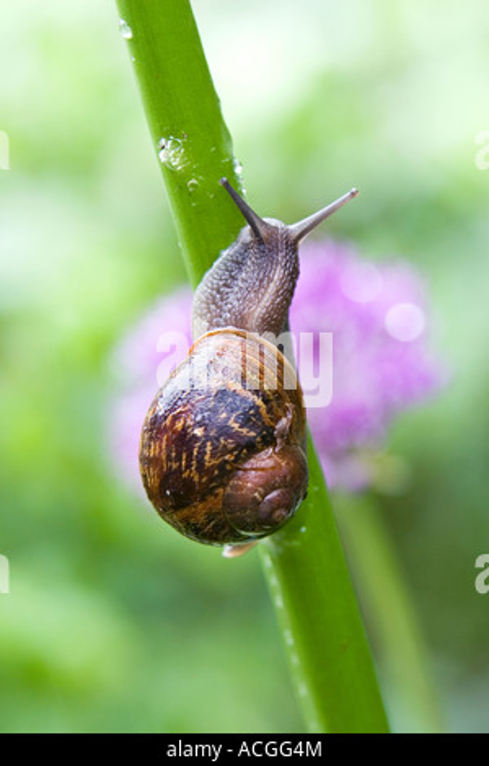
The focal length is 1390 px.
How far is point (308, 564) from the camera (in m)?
0.19
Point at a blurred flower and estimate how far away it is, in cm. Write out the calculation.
Location: (359, 359)
Opposite edges: (121, 388), (427, 343)
Size in pixels = √((427 - 121)² + (388 - 343)²) = 309 px
Physical size ≈ 7.7 cm
Depth = focal length × physical size / size in pixels = 1390 × 7.7 / 309 = 34.6 cm
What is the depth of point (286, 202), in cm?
45.9
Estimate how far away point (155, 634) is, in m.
0.38
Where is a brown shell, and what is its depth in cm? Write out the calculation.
Location: (217, 429)
Opposite edges: (171, 525), (259, 338)
Size in pixels = √((259 - 171)² + (525 - 338)²) = 207 px
Physical size ≈ 3.0 cm
Depth = focal length × physical size / size in pixels = 1390 × 3.0 / 207 = 20.1 cm
